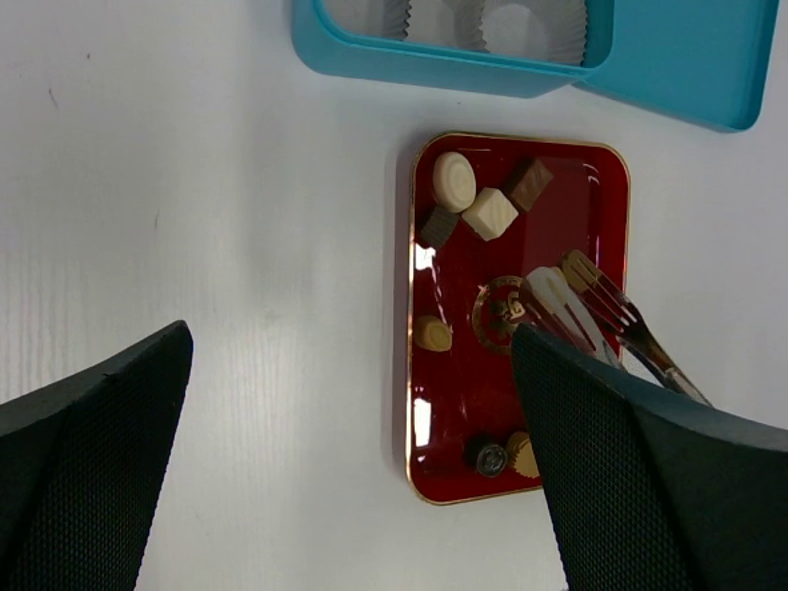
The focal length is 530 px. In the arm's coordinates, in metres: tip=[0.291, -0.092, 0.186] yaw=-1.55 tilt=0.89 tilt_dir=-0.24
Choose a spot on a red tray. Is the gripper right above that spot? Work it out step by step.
Red tray: pixel (463, 396)
Where the gripper would land: (267, 296)
Error right in the picture ≈ 0.132 m
Error up in the picture ≈ -0.072 m
Picture right, in the arm's axes = (cos(yaw), sin(yaw)) = (cos(-1.55), sin(-1.55)) = (0.021, -1.000)
Picture up, in the arm's axes = (-sin(yaw), cos(yaw)) = (1.000, 0.021)
Move = error right × picture right + error up × picture up = 0.132 × (0.021, -1.000) + (-0.072) × (1.000, 0.021) = (-0.069, -0.134) m
New position = tip + move = (0.291, -0.092) + (-0.069, -0.134) = (0.222, -0.226) m
Distance to move = √((-0.069)² + (-0.134)²) = 0.151 m
Lined up (within 0.02 m)? 0.151 ≥ 0.02, so no
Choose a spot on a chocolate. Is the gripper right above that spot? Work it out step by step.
Chocolate: pixel (528, 180)
Where the gripper would land: (267, 296)
Error right in the picture ≈ 0.168 m
Error up in the picture ≈ 0.074 m
Picture right, in the arm's axes = (cos(yaw), sin(yaw)) = (cos(-1.55), sin(-1.55)) = (0.021, -1.000)
Picture up, in the arm's axes = (-sin(yaw), cos(yaw)) = (1.000, 0.021)
Move = error right × picture right + error up × picture up = 0.168 × (0.021, -1.000) + 0.074 × (1.000, 0.021) = (0.078, -0.166) m
New position = tip + move = (0.291, -0.092) + (0.078, -0.166) = (0.369, -0.258) m
Distance to move = √(0.078² + (-0.166)²) = 0.183 m
Lined up (within 0.02 m)? 0.183 ≥ 0.02, so no
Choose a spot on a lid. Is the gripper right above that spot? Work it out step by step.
Lid: pixel (695, 24)
Where the gripper would land: (267, 296)
Error right in the picture ≈ 0.324 m
Error up in the picture ≈ 0.201 m
Picture right, in the arm's axes = (cos(yaw), sin(yaw)) = (cos(-1.55), sin(-1.55)) = (0.021, -1.000)
Picture up, in the arm's axes = (-sin(yaw), cos(yaw)) = (1.000, 0.021)
Move = error right × picture right + error up × picture up = 0.324 × (0.021, -1.000) + 0.201 × (1.000, 0.021) = (0.208, -0.320) m
New position = tip + move = (0.291, -0.092) + (0.208, -0.320) = (0.499, -0.412) m
Distance to move = √(0.208² + (-0.320)²) = 0.382 m
Lined up (within 0.02 m)? 0.382 ≥ 0.02, so no
